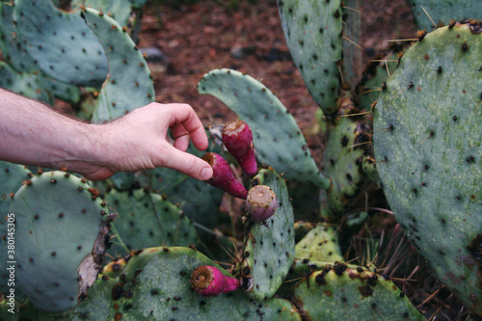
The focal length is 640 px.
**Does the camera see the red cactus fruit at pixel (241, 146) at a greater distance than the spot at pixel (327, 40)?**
Nope.

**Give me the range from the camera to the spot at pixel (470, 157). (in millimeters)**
The camera is 757 mm from the spot at pixel (470, 157).

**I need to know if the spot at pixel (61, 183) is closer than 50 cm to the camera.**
Nope.

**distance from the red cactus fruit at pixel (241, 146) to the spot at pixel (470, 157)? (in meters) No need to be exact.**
Straight line: 0.27 m.

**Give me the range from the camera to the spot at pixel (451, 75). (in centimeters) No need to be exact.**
76 cm.

